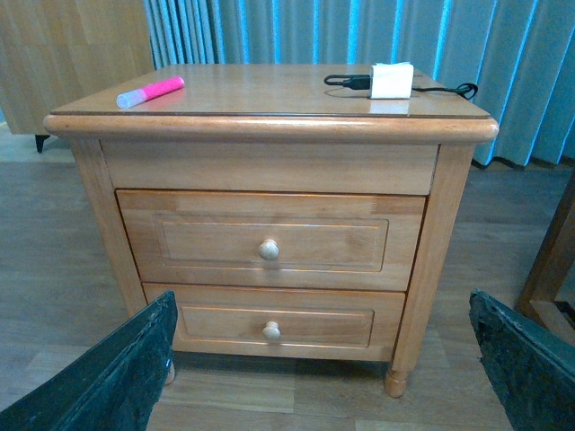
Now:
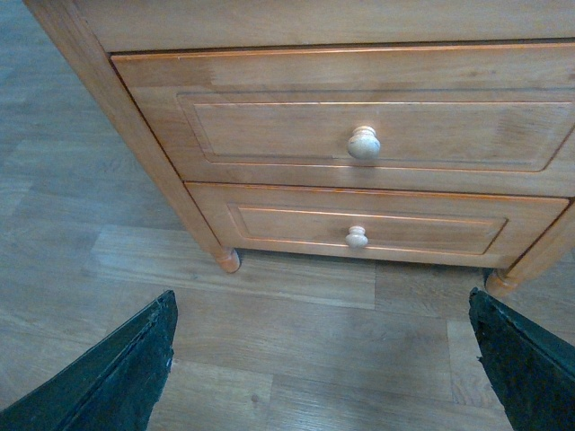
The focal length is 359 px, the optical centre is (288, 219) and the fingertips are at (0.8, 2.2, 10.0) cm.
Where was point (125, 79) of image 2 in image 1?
[121, 204]
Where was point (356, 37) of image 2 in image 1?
[260, 187]
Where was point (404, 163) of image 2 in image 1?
[297, 266]
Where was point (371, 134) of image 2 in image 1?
[273, 244]
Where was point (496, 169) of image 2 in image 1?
[353, 270]
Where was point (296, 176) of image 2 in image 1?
[226, 277]
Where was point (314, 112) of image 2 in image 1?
[238, 229]
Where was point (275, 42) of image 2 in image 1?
[216, 188]
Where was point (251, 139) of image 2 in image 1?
[197, 247]
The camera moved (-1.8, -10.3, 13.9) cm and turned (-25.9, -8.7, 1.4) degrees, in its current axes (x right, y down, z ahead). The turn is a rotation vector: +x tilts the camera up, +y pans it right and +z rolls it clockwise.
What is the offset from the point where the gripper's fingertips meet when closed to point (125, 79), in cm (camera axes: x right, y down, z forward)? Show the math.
Match in image 1: (121, 204)
Lens distortion: small
Without the rotation = (121, 204) rotated by (25.9, 8.7, -1.4) degrees = (165, 36)
Shift in y = 36 - 79 = -43 px
Pixels from centre = 36 - 219 = -183 px
Depth = (focal length * move down - pixels from centre * move ahead) / shift = (359 * (-10.3) - (-183) * 13.9) / (-43) = (-3697.7 - (-2543.7)) / (-43) = -1154 / (-43) = 26.8 cm
Right of the camera: about -12.3 cm
Down from the camera: about -10.6 cm
From the fingertips = (right, down, depth) - fingertips = (-12.3, -10.6, 26.8) - (0.8, 2.2, 10.0) = (-13.1, -12.8, 16.8) cm
Between the fingers? no
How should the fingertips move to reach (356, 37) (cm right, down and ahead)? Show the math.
Match in image 1: (260, 187)
Lens distortion: small
Without the rotation = (260, 187) rotated by (25.9, 8.7, -1.4) degrees = (312, 3)
Shift in x = 312 - 356 = -44 px
Pixels from centre = 312 - 288 = 24 px
Depth = (focal length * move right - pixels from centre * move ahead) / shift = (359 * (-1.8) - 24 * 13.9) / (-44) = (-646.2 - 333.6) / (-44) = -979.8 / (-44) = 22.3 cm
Right of the camera: about 4.3 cm
Down from the camera: about -11.5 cm
From the fingertips = (right, down, depth) - fingertips = (4.3, -11.5, 22.3) - (0.8, 2.2, 10.0) = (3.5, -13.7, 12.3) cm
Between the fingers? no
